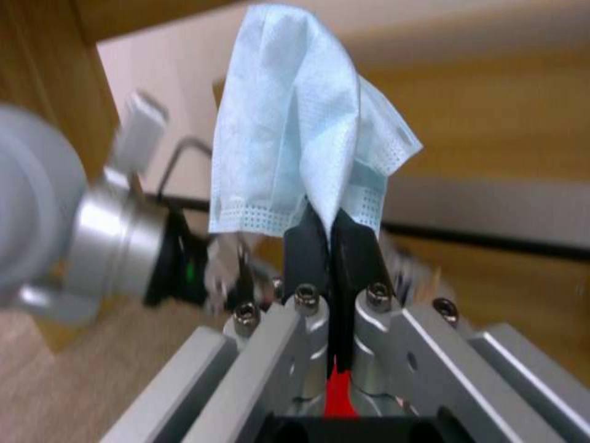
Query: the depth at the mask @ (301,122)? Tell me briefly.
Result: The range from the camera to the mask @ (301,122) is 13.7 centimetres.
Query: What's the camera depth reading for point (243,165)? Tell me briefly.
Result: From the lens, point (243,165) is about 14.5 centimetres away.
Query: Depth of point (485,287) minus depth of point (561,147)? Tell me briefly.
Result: Point (485,287) is farther from the camera than point (561,147) by 32.6 centimetres.
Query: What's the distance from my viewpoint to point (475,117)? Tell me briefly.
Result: The camera sees point (475,117) at a depth of 30.6 centimetres.
